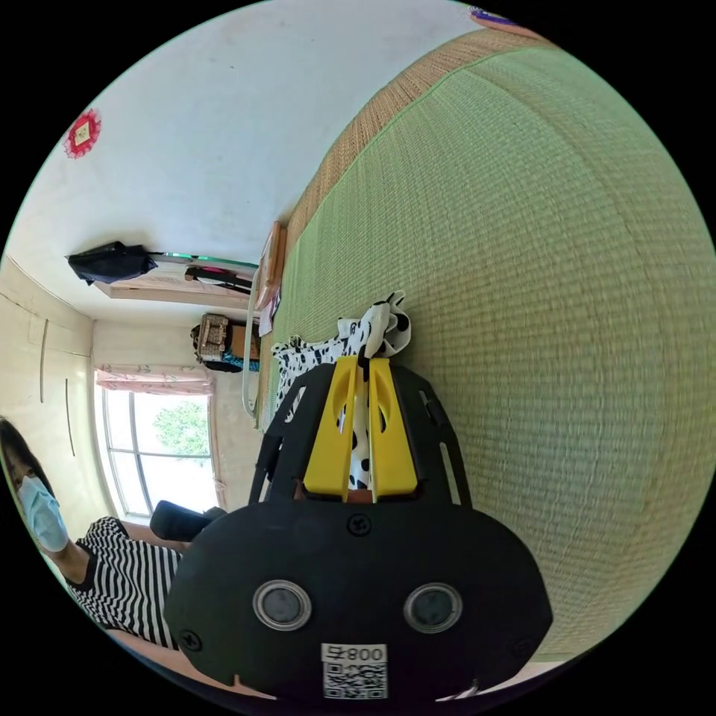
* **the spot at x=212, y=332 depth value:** 2134 millimetres
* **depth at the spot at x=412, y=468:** 66 millimetres
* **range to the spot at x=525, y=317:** 128 millimetres
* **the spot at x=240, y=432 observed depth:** 2991 millimetres
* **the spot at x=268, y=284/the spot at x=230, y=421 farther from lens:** the spot at x=230, y=421
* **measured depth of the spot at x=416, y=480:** 62 millimetres
